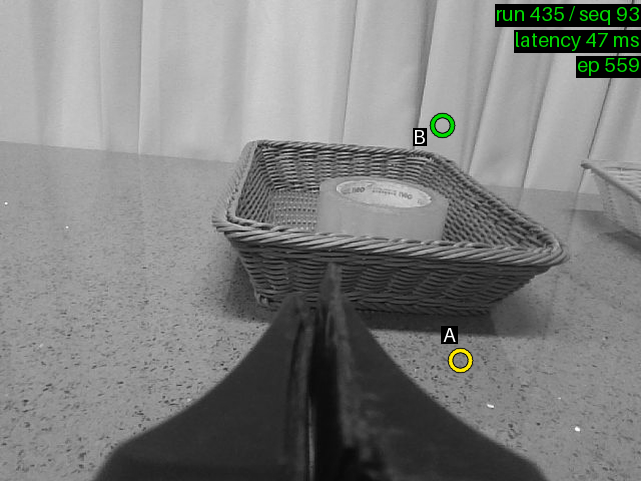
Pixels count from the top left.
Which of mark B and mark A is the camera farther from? mark B
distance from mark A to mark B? 52.8 cm
